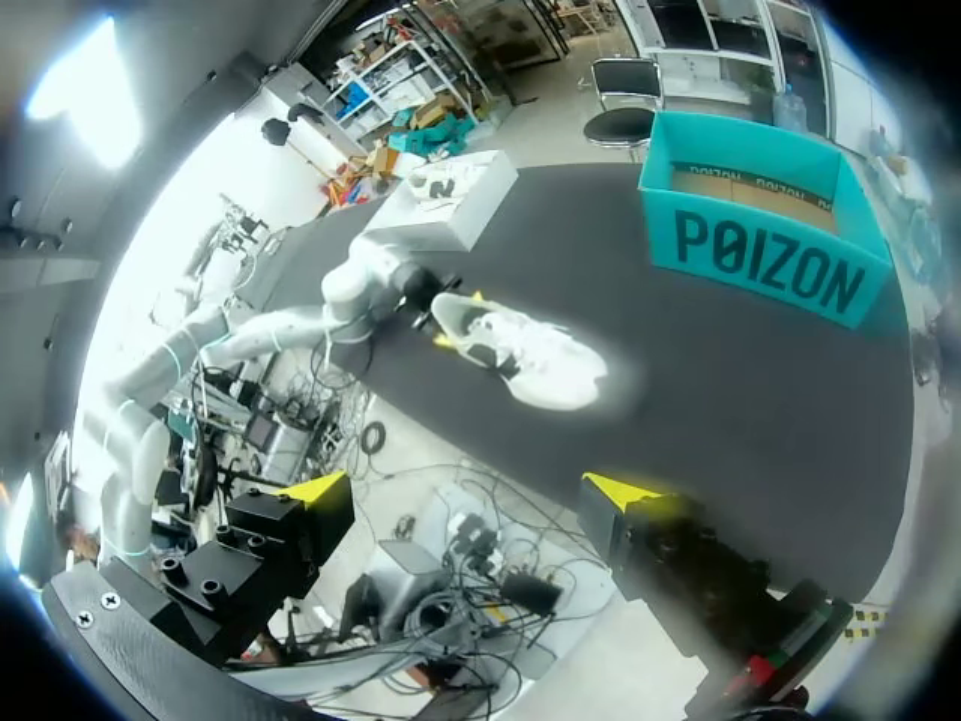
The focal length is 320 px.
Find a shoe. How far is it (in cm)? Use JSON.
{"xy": [551, 371], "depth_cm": 39.4}
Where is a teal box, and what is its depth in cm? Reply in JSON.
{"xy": [698, 138], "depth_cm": 36.7}
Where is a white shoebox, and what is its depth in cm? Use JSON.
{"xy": [442, 224], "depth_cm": 64.2}
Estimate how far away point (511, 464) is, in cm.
44.5
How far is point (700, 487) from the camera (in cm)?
29.3
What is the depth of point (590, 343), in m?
0.457
